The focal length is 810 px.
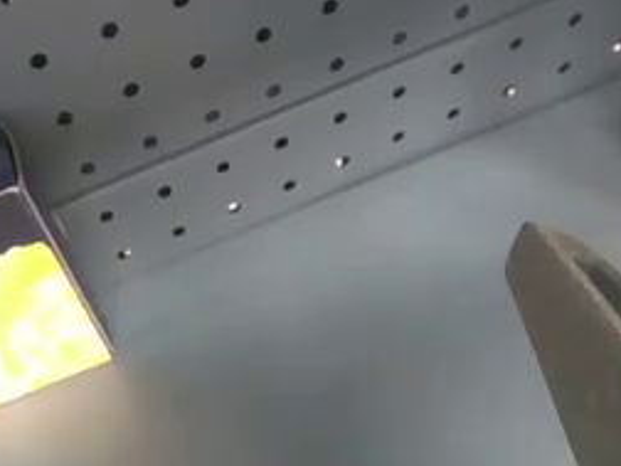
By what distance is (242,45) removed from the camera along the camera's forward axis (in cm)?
28.7

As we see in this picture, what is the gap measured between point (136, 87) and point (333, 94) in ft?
0.256

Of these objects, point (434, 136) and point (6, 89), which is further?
point (434, 136)

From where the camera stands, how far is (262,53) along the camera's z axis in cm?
29.2

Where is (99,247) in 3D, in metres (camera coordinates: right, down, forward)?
(-0.084, 0.006, 0.319)

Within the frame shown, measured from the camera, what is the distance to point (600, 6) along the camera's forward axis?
0.348 metres

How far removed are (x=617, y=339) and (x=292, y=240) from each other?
24.1 cm

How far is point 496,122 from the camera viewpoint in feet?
1.207

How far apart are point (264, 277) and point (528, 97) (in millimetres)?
132

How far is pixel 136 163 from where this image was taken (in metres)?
0.300

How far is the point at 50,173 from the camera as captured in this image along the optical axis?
0.285 metres

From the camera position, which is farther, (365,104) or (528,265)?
(365,104)

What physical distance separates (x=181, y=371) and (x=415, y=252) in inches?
4.06

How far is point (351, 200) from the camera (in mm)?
355

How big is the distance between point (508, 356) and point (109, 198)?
0.506ft

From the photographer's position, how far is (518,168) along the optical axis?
0.358 m

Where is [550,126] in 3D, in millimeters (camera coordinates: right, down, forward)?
(97, -43, 371)

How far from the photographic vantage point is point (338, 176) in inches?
13.76

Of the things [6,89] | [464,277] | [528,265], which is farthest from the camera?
[464,277]

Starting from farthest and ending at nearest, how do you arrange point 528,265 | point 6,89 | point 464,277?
point 464,277, point 6,89, point 528,265

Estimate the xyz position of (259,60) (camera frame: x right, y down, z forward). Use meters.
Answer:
(-0.018, -0.060, 0.294)

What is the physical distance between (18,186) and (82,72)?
0.162ft

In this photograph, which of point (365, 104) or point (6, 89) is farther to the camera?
point (365, 104)
